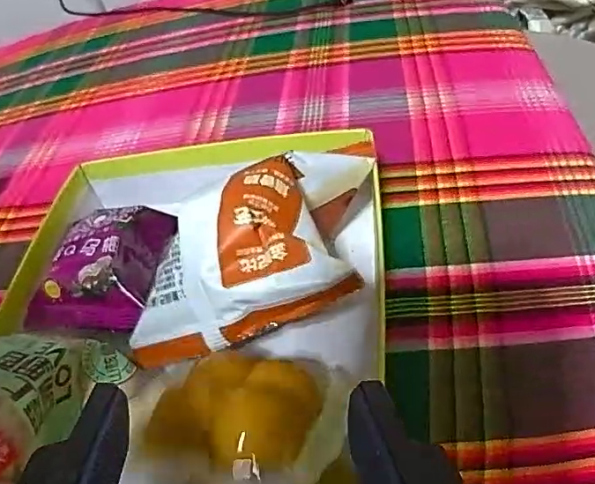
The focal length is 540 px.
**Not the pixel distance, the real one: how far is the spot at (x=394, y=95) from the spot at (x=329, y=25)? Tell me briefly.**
roughly 11.8 cm

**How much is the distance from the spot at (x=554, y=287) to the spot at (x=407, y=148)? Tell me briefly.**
They're about 10.9 cm apart.

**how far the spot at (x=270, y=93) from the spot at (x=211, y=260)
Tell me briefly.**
Best guess: 19.4 cm.

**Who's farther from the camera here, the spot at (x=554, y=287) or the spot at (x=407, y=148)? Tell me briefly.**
The spot at (x=407, y=148), by depth.

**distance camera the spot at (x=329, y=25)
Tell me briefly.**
Roughly 39.2 cm from the viewpoint.

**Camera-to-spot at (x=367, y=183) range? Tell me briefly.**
22.0 cm or so.

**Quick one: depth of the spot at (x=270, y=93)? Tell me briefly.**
Roughly 33.6 cm from the viewpoint.

